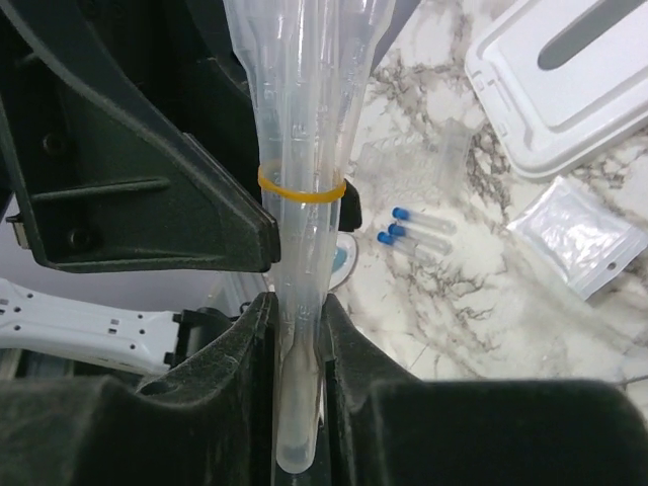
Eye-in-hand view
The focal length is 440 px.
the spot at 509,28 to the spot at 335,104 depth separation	0.351 meters
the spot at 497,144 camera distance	0.433 meters
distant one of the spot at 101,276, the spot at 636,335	the spot at 101,276
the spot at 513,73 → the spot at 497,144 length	0.070 meters
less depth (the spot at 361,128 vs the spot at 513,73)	the spot at 513,73
